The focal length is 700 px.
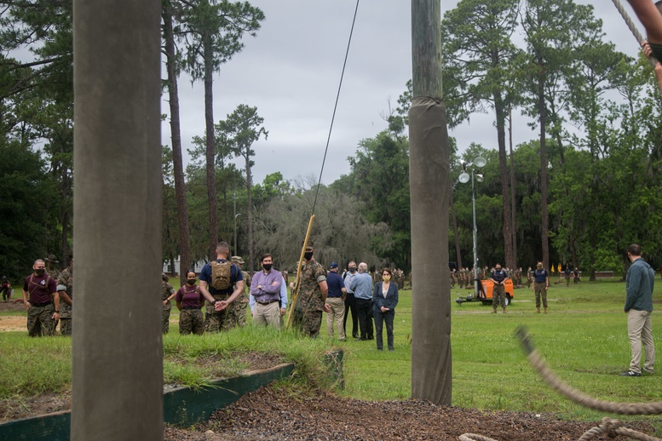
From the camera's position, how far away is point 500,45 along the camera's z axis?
178ft

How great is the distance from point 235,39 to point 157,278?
27.3 m

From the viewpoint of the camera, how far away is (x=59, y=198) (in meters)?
63.7

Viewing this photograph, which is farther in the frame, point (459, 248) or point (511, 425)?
point (459, 248)

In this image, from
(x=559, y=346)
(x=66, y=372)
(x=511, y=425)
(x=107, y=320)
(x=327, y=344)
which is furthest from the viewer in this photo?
(x=559, y=346)

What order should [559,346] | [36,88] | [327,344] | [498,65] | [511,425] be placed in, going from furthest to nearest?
[498,65] → [36,88] → [559,346] → [327,344] → [511,425]

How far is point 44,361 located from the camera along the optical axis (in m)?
6.32

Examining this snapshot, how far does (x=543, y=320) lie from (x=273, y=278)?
14126 mm

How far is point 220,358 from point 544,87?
54.3m

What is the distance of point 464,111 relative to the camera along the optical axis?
187 ft

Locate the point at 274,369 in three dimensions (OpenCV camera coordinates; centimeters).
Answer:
(-57, 151, 716)

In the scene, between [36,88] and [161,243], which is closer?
[161,243]

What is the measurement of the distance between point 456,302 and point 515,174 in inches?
1702

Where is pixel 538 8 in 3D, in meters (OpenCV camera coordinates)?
(16.50, -16.95, 54.86)

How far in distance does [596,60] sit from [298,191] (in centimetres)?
3297

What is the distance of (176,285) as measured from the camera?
6809 cm

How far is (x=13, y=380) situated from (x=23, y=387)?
141 millimetres

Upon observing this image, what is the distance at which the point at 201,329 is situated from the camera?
1516cm

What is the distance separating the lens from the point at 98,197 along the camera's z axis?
2.72 meters

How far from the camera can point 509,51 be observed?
54.7 m

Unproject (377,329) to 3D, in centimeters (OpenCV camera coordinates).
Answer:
(113, 260, 1673)

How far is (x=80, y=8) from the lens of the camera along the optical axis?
279 cm

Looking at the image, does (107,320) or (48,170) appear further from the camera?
(48,170)
